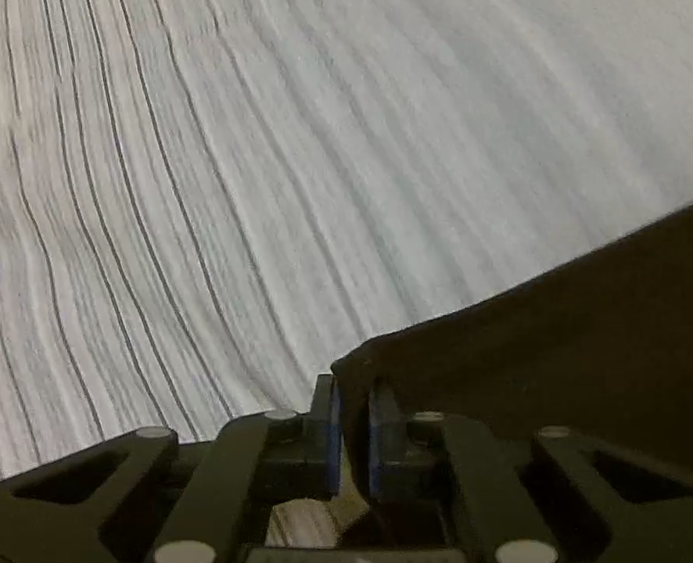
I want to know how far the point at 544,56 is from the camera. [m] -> 0.254 m
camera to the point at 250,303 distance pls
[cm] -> 19.5 cm
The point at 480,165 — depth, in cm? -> 22.3 cm
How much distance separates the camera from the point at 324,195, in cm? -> 21.5 cm
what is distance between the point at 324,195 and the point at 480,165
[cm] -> 6.3 cm
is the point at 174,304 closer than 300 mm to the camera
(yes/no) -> Yes
